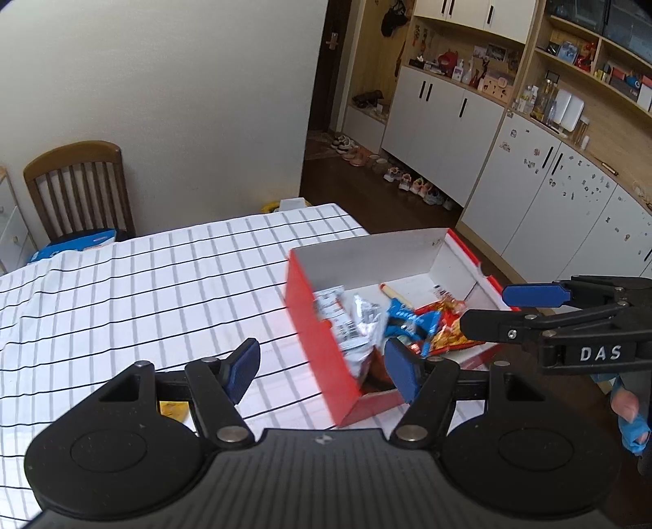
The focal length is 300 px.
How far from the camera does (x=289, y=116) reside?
1.11 meters

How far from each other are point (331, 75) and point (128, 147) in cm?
231.9

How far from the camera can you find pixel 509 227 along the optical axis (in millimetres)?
1607

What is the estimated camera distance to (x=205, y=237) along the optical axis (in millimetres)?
511

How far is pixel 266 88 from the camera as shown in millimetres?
978

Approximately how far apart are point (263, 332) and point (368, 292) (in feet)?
0.57

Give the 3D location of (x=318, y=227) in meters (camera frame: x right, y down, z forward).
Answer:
(-0.008, -0.084, 0.578)

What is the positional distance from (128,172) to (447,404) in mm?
1197

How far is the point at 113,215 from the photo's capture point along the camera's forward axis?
2.932ft

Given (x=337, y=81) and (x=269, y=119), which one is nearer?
(x=269, y=119)

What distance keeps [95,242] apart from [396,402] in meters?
1.04

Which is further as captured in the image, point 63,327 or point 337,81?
point 337,81

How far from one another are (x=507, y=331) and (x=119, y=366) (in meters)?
0.42

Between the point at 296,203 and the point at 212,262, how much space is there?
2.969ft

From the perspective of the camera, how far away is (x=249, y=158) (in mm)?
1161

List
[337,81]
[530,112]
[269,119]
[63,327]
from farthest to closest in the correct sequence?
[337,81] → [530,112] → [269,119] → [63,327]

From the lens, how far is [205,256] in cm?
48.1

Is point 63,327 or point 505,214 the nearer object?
point 63,327

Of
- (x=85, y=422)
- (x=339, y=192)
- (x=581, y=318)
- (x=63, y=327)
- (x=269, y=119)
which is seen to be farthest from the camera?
(x=339, y=192)

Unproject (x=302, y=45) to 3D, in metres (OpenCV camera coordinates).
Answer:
(-0.077, -0.842, 0.907)

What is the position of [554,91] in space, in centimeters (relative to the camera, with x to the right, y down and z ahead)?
(143.8, -111.5, 121.8)

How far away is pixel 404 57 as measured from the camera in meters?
1.87

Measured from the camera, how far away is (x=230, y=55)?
2.680ft
